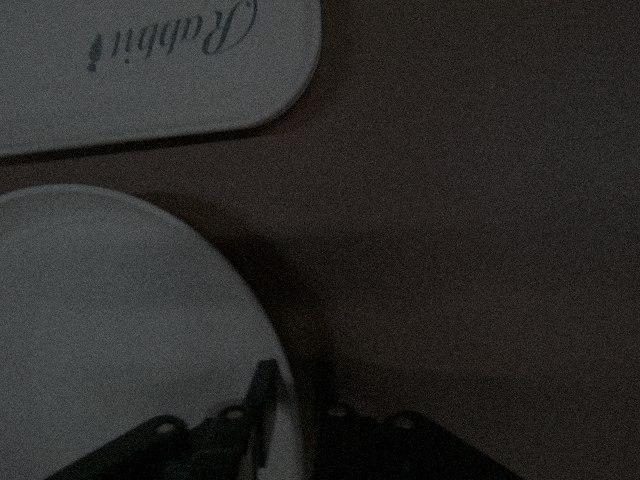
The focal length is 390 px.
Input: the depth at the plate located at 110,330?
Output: 16.8 centimeters
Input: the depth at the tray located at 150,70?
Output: 16.7 centimeters
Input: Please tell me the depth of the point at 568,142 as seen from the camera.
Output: 13.0 centimeters
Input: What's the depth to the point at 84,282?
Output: 16.8 centimeters
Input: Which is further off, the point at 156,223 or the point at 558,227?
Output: The point at 156,223
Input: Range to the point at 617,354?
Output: 13.1 centimeters
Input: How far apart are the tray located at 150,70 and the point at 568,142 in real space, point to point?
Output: 16.8 centimeters
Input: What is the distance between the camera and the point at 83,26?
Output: 17.5 centimeters
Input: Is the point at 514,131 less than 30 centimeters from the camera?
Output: Yep
